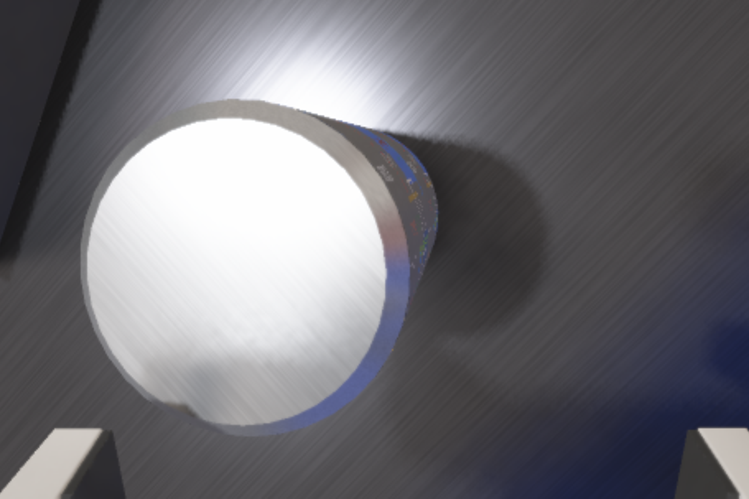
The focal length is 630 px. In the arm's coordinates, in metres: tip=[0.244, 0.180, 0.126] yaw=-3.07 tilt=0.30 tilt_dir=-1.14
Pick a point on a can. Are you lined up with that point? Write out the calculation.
Can: pixel (255, 262)
Spot straight below the gripper: (437, 295)
Offset right in the picture ≈ -0.028 m
Offset up in the picture ≈ 0.033 m
Picture right, in the arm's axes = (cos(yaw), sin(yaw)) = (cos(-3.07), sin(-3.07)) = (-0.997, -0.072)
Picture up, in the arm's axes = (-sin(yaw), cos(yaw)) = (0.072, -0.997)
Move = offset right × picture right + offset up × picture up = -0.028 × (-0.997, -0.072) + 0.033 × (0.072, -0.997) = (0.030, -0.031) m
Target = tip + move = (0.244, 0.180) + (0.030, -0.031) = (0.274, 0.149) m
Length of the move = √(0.030² + (-0.031)²) = 0.043 m
Lined up (within 0.02 m)? 0.043 ≥ 0.02, so no
